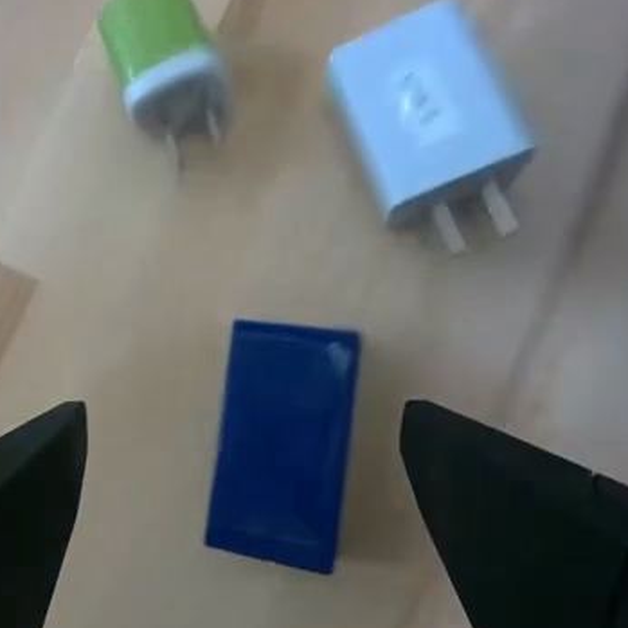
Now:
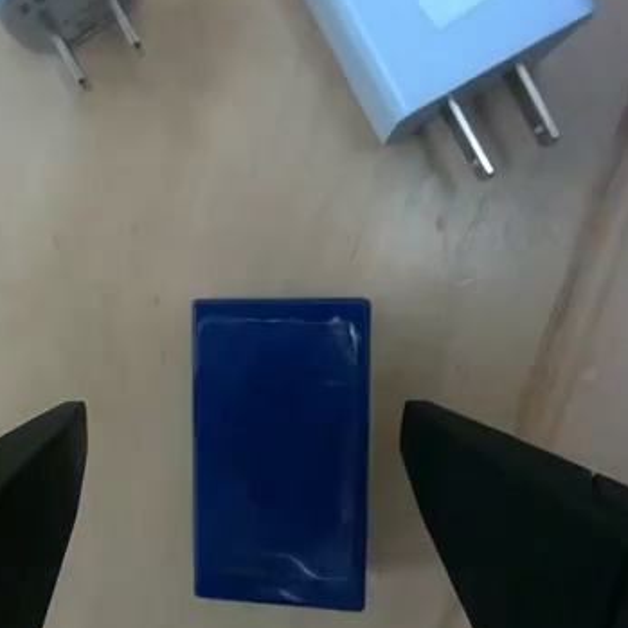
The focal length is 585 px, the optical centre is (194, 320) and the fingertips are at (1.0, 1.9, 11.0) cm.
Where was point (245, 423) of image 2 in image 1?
[258, 413]
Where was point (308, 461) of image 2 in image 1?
[301, 448]
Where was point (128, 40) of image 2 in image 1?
[215, 140]
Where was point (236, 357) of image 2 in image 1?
[259, 363]
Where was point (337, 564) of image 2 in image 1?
[314, 532]
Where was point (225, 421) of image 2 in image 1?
[244, 409]
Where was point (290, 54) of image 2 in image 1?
[329, 158]
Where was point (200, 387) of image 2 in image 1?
[230, 385]
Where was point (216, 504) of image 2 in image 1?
[229, 473]
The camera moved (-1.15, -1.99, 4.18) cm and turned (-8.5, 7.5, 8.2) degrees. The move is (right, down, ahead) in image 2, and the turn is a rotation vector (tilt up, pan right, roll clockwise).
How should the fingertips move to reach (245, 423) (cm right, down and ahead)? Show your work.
In image 1: (258, 413)
Lens distortion: small
Without the rotation = (258, 413) rotated by (8.5, -7.5, -8.2) degrees = (187, 321)
Shift in y = 321 - 423 = -102 px
Pixels from centre = 321 - 320 = 1 px
Depth = (focal length * move down - pixels from centre * move ahead) / shift = (585 * (-1.99) - 1 * 4.18) / (-102) = (-1164.15 - 4.18) / (-102) = -1168.33 / (-102) = 11.5 cm
Right of the camera = (x - centre x) * depth / focal length = (245 - 194) * 11.5 / 585 = 1.0 cm
Down from the camera = (y - centre y) * depth / focal length = (423 - 320) * 11.5 / 585 = 2.0 cm
Offset = (right, down, depth) - fingertips = (1.0, 2.0, 11.5) - (1.0, 1.9, 11.0) = (0.0, 0.1, 0.5) cm
Between the fingers? yes
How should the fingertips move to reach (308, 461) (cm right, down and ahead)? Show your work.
In image 1: (301, 448)
Lens distortion: small
Without the rotation = (301, 448) rotated by (8.5, -7.5, -8.2) degrees = (232, 348)
Shift in y = 348 - 461 = -113 px
Pixels from centre = 348 - 320 = 28 px
Depth = (focal length * move down - pixels from centre * move ahead) / shift = (585 * (-1.99) - 28 * 4.18) / (-113) = (-1164.15 - 117.04) / (-113) = -1281.19 / (-113) = 11.3 cm
Right of the camera = (x - centre x) * depth / focal length = (308 - 194) * 11.3 / 585 = 2.2 cm
Down from the camera = (y - centre y) * depth / focal length = (461 - 320) * 11.3 / 585 = 2.7 cm
Offset = (right, down, depth) - fingertips = (2.2, 2.7, 11.3) - (1.0, 1.9, 11.0) = (1.2, 0.8, 0.3) cm
Between the fingers? yes
